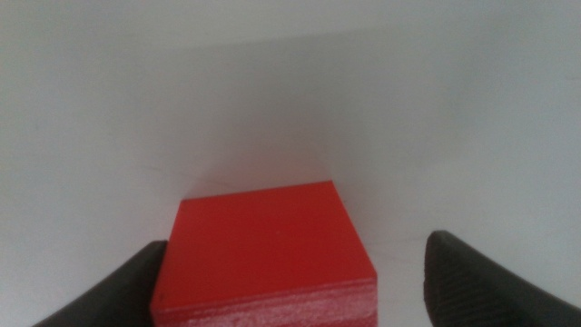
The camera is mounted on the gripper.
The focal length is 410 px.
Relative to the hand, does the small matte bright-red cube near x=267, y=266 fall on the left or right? left
